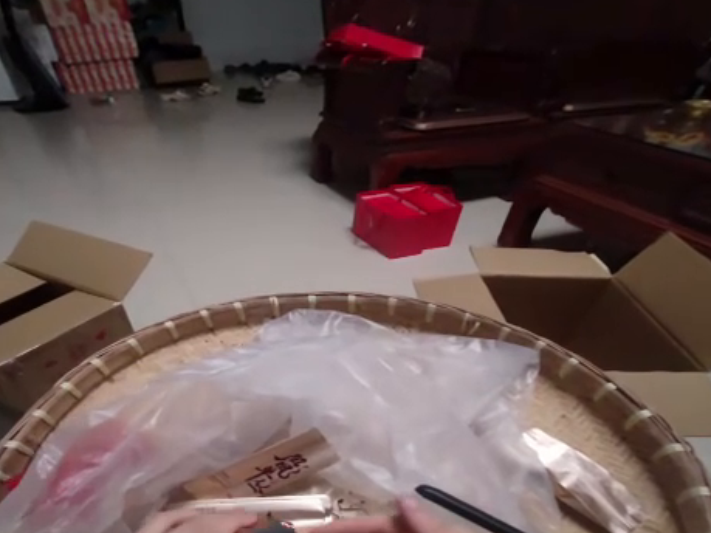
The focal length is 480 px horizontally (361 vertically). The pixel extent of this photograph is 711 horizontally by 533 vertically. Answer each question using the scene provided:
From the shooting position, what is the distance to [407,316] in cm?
71.7

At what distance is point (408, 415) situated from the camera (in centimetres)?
45.8

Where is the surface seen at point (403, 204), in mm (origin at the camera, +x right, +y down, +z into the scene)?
(154, -261, 1842)

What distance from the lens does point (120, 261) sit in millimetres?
994

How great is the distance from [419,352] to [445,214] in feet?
4.28

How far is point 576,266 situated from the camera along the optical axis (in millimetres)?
1214

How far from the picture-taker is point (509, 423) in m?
0.49

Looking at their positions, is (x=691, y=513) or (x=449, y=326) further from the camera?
(x=449, y=326)

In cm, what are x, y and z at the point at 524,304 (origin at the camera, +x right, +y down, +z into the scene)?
(34.9, 11.4, 108.3)

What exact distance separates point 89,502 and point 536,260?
1.12m

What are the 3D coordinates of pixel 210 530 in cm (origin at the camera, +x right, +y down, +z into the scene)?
(-9.0, 21.9, 25.5)

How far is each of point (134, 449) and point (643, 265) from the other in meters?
1.10

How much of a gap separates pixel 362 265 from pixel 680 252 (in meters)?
0.90

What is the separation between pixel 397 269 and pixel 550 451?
1225 millimetres

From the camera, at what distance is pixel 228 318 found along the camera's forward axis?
2.262 ft

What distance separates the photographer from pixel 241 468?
41.0cm

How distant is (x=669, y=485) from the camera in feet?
1.50

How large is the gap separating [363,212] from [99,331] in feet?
3.91

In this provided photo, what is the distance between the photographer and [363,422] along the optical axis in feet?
1.44
